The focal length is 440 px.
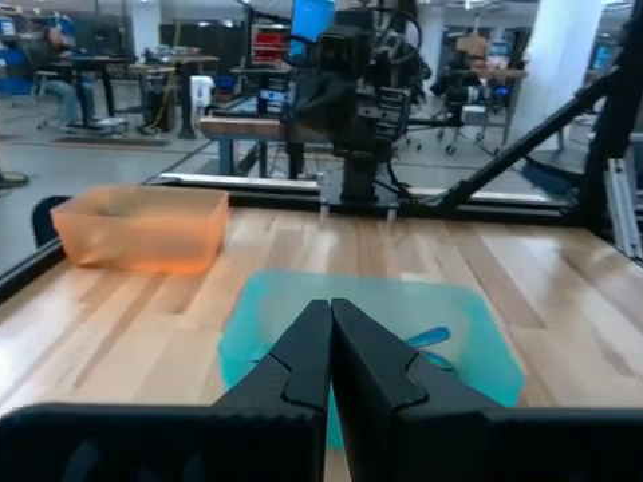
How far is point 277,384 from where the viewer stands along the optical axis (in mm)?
63

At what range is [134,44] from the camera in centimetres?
502.8

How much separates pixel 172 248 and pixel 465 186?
0.463 meters

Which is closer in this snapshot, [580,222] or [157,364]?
[157,364]

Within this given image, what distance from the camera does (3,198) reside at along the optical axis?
3246 millimetres

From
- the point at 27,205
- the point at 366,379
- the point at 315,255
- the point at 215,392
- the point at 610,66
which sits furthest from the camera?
the point at 27,205

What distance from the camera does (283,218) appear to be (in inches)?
26.93

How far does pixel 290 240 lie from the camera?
605mm

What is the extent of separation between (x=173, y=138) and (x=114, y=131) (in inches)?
30.14

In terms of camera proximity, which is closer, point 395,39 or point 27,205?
point 395,39

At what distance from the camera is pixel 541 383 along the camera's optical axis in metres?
0.359

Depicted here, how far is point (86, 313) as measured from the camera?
1.338 ft

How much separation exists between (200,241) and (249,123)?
52.36 inches

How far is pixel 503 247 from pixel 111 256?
0.515 metres

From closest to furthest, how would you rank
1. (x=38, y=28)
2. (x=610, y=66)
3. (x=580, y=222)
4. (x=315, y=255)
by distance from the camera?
1. (x=315, y=255)
2. (x=610, y=66)
3. (x=580, y=222)
4. (x=38, y=28)

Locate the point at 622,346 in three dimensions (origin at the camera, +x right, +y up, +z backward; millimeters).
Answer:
(278, -98, -416)

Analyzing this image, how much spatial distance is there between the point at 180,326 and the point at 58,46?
576.8 centimetres

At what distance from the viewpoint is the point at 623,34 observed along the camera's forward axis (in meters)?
0.606

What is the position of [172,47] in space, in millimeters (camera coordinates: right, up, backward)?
(-1753, 2266, -4967)

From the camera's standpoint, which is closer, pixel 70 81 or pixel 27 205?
pixel 27 205

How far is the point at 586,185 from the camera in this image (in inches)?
27.01

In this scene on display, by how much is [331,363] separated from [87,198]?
0.560 m

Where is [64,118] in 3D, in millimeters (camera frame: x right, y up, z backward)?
(-3171, 1515, -5140)
